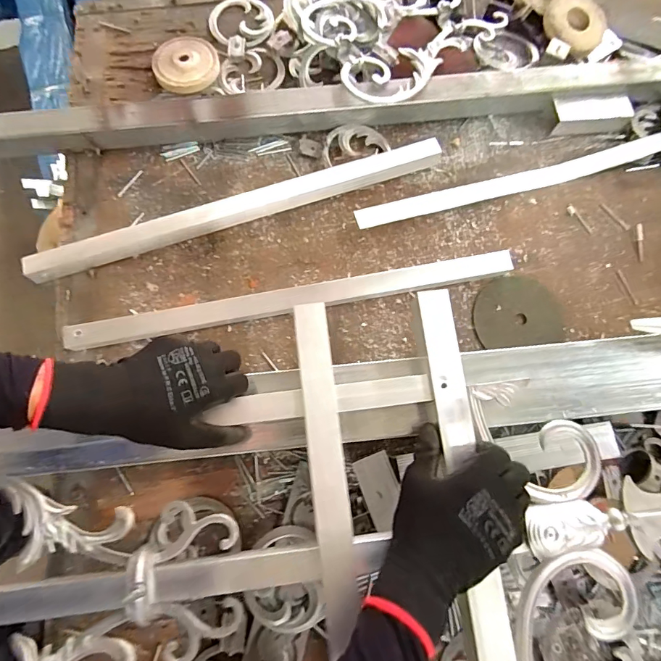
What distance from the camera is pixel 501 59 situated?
64.3 centimetres

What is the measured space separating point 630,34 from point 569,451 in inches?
26.97

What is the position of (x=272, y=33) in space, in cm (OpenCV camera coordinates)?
(-8.7, -44.7, 62.9)

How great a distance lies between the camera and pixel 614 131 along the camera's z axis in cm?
61.6

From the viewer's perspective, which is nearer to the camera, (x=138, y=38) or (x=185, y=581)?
(x=185, y=581)

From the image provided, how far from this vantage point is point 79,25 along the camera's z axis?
2.114 feet

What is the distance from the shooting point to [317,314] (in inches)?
15.92

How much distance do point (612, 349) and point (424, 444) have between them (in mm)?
237

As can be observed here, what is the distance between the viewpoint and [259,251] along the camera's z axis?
554mm

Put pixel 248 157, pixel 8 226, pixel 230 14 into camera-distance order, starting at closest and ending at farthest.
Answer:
pixel 248 157
pixel 230 14
pixel 8 226

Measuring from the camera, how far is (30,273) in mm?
505

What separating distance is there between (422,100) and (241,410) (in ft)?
1.59

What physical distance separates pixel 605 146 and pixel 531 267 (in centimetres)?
24.6

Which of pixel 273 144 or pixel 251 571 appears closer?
pixel 251 571

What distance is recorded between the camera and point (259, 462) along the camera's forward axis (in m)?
0.49

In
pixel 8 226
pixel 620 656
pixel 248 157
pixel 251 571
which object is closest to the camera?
pixel 251 571

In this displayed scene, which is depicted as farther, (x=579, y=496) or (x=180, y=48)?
(x=180, y=48)

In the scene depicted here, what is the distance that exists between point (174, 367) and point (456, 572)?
282mm

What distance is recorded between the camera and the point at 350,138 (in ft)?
1.97

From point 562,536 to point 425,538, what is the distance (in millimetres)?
129

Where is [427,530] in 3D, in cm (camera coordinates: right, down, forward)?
(7.6, 15.8, 33.0)

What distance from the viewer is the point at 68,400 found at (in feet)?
1.07

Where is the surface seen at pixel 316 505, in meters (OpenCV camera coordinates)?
(-0.012, 0.154, 0.368)
